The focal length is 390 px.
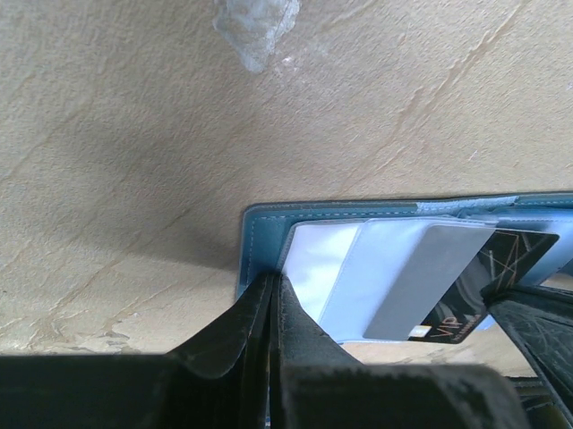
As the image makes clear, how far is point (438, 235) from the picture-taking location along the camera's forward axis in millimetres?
141

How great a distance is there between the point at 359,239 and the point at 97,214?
85 mm

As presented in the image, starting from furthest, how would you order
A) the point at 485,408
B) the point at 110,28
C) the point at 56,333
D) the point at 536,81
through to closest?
1. the point at 56,333
2. the point at 536,81
3. the point at 110,28
4. the point at 485,408

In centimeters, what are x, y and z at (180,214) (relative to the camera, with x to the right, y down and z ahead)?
(-3.2, 0.0, 11.6)

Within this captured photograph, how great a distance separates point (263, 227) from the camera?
0.411ft

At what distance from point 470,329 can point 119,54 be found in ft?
0.65

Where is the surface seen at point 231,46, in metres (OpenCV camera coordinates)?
(-0.011, -0.035, 0.081)

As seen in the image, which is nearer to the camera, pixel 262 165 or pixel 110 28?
pixel 110 28

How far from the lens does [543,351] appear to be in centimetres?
16.6

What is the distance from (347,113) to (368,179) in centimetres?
2.7

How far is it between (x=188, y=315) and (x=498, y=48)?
0.473ft

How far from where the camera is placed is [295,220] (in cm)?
12.5

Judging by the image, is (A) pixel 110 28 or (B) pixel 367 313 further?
(B) pixel 367 313

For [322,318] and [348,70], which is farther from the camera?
[322,318]

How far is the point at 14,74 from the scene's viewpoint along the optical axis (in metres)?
0.08

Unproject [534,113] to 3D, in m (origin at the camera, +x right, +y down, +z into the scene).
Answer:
(0.073, -0.030, 0.112)

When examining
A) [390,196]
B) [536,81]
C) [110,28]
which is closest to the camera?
[110,28]

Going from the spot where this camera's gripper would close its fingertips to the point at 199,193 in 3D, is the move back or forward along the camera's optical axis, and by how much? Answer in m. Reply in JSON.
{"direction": "back", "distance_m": 0.037}

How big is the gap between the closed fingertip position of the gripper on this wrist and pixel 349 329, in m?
0.06

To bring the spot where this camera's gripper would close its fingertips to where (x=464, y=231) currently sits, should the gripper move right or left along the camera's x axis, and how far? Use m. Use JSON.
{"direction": "right", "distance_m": 0.071}

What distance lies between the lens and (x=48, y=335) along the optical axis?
0.15 m

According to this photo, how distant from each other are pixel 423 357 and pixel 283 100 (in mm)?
244

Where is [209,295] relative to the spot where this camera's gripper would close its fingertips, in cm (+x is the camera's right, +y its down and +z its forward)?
(-2.6, 0.7, 0.6)

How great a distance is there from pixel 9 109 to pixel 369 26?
0.259 feet

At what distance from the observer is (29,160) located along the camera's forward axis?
9.2 cm

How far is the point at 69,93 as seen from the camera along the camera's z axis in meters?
0.08

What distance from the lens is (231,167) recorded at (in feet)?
0.35
